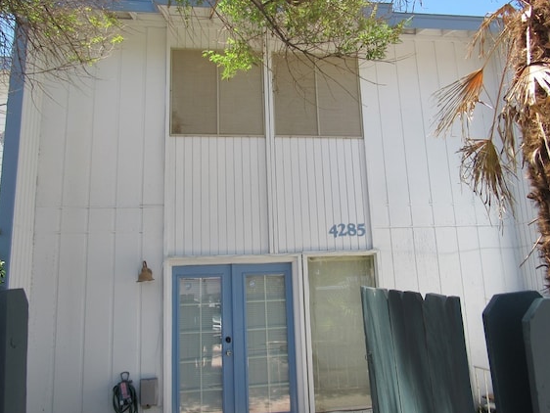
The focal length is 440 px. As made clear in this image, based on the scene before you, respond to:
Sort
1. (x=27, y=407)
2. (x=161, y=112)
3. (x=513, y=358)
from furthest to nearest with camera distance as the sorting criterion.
1. (x=161, y=112)
2. (x=27, y=407)
3. (x=513, y=358)

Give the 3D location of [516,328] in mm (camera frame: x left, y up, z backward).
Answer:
(-787, -397, -1441)

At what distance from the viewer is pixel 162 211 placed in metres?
6.42

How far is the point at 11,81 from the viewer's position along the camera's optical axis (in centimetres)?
558

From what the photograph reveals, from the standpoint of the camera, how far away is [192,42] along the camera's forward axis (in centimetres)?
699

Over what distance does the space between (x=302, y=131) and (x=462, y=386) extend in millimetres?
5562

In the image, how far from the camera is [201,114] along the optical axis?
22.5 ft

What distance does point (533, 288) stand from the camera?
6.86m

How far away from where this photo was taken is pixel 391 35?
5664mm

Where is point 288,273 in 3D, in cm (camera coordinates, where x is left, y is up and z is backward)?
(-20, -100, -661)

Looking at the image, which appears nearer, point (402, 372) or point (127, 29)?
point (402, 372)

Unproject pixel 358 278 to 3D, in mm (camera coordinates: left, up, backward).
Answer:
(-1278, -1098, -6773)

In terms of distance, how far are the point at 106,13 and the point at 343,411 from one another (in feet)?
19.9

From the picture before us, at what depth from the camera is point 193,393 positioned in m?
6.11

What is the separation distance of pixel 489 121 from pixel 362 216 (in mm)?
2894

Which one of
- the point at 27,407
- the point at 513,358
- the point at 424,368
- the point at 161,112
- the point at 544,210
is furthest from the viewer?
the point at 161,112

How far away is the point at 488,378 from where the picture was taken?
20.7 feet

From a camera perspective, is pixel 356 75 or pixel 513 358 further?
pixel 356 75

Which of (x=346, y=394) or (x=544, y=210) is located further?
(x=346, y=394)

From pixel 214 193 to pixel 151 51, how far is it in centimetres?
247

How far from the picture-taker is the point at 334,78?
7315 mm

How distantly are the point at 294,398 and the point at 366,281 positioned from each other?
6.55ft

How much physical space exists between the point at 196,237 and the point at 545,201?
14.9ft
